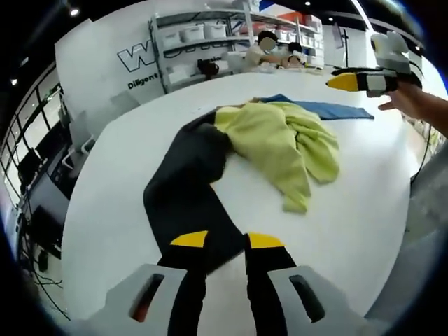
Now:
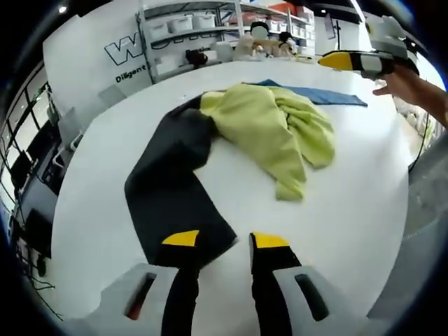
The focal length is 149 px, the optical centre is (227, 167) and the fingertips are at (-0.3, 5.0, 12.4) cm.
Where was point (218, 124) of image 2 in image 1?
[233, 142]
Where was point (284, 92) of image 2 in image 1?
[294, 110]
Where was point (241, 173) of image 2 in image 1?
[253, 187]
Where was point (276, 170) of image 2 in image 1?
[284, 185]
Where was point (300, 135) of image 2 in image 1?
[307, 152]
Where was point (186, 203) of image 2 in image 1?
[203, 213]
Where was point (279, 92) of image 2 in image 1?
[290, 109]
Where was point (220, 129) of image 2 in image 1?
[235, 145]
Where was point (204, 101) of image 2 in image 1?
[218, 117]
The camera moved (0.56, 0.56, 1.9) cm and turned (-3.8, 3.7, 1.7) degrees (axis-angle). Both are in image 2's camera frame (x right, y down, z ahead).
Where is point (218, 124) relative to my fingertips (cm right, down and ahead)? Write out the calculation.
Match in image 1: (233, 142)
Lens distortion: small
Without the rotation = (233, 142) rotated by (3.8, -3.7, -1.7) degrees = (222, 132)
Disparity in y = 132 - 124 = 8 px, too small to triangulate
Depth by eye ≈ 20.0 cm
Right of the camera ≈ -1.3 cm
Down from the camera ≈ -5.9 cm
From the fingertips = (right, down, depth) - fingertips = (-1.3, -5.9, 20.0) - (-0.3, 5.0, 12.4) = (-1.0, -10.9, 7.6) cm
Would closing now pinch that exact spot? no
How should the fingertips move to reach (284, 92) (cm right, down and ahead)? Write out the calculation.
Match in image 1: (294, 110)
Lens distortion: too large to triangulate
Depth by eye ≈ 24.6 cm
Right of the camera ≈ 11.1 cm
Down from the camera ≈ -14.4 cm
From the fingertips = (right, down, depth) - fingertips = (11.1, -14.4, 24.6) - (-0.3, 5.0, 12.4) = (11.4, -19.4, 12.2) cm
Would closing now pinch that exact spot? no
